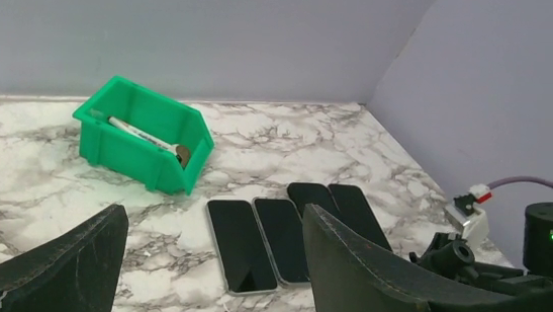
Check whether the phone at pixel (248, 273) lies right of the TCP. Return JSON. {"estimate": true}
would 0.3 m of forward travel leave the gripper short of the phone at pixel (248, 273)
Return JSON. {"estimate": false}
